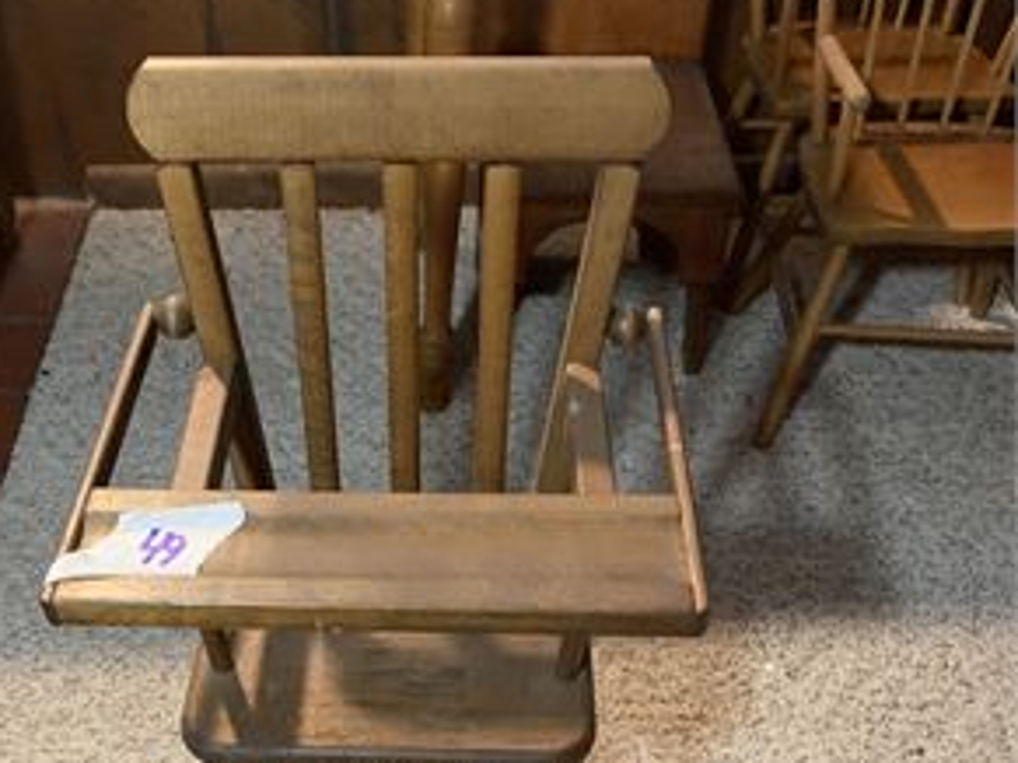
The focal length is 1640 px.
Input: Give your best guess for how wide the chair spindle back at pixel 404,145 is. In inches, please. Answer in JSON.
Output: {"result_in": 8.6}
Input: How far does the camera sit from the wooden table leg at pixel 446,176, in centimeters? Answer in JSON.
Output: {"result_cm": 121.4}
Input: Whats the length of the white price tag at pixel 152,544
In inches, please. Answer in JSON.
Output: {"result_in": 3.4}
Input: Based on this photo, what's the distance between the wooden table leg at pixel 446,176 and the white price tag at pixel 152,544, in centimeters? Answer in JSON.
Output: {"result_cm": 61.8}
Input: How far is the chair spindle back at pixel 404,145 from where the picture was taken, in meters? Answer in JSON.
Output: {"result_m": 0.788}
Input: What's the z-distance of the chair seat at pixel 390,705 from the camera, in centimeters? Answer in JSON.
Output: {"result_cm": 84.5}
